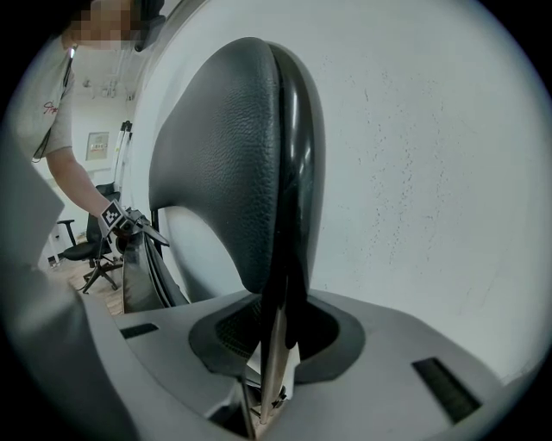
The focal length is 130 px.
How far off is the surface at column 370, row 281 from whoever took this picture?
About 8.5 centimetres.
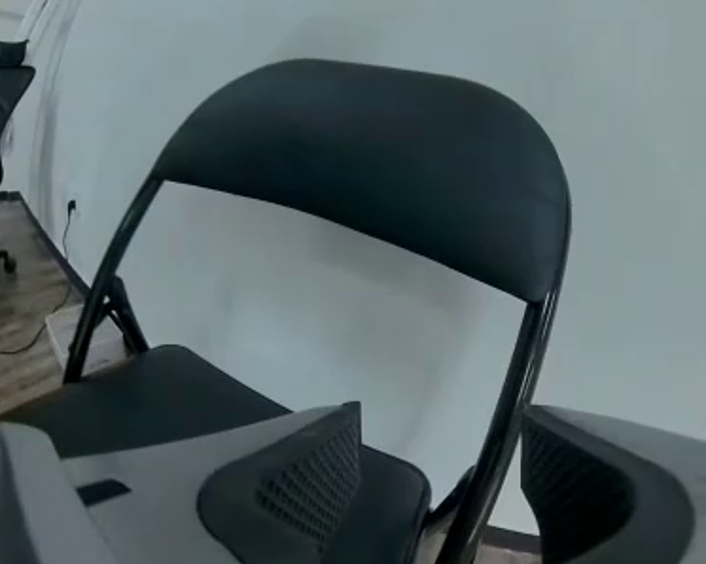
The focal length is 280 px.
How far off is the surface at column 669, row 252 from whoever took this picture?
About 20.2 centimetres.
